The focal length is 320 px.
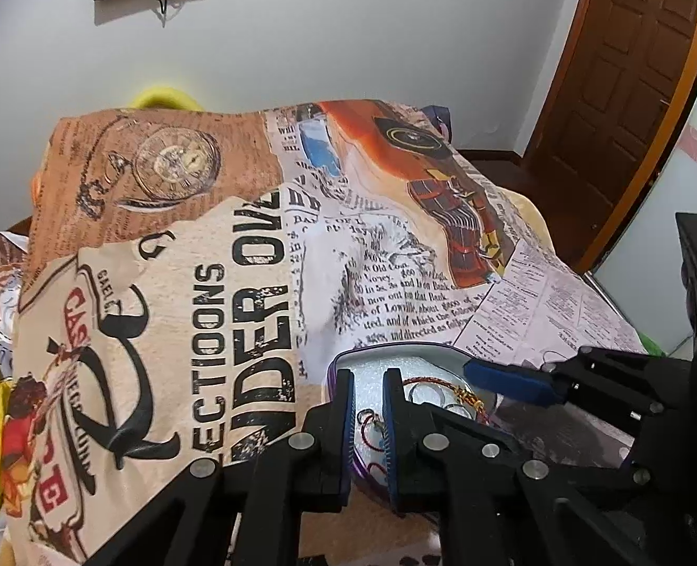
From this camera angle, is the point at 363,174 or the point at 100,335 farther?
the point at 363,174

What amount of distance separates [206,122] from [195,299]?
1.632ft

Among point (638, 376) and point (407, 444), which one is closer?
point (407, 444)

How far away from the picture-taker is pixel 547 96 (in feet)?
4.925

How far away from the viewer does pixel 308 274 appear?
0.239 metres

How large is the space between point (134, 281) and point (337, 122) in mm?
494

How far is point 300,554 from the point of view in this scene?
0.396ft

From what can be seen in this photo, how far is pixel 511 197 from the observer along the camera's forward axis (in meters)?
0.488

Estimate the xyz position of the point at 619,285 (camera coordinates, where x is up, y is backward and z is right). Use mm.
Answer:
(3, -946, 1062)

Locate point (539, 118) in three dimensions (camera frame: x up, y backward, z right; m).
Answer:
(1.089, -1.622, 1.206)

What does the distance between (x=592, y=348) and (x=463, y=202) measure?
0.971 feet

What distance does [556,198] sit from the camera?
1.704 meters

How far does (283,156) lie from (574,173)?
1.835 meters

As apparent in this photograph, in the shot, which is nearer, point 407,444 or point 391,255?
point 407,444

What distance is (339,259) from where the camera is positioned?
24.7 centimetres

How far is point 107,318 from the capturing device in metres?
0.184

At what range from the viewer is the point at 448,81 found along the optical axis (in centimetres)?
135.1

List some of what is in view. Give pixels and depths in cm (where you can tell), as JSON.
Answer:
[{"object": "wooden door", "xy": [627, 91]}, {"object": "printed newspaper-pattern cloth", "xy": [159, 301], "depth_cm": 19.9}]
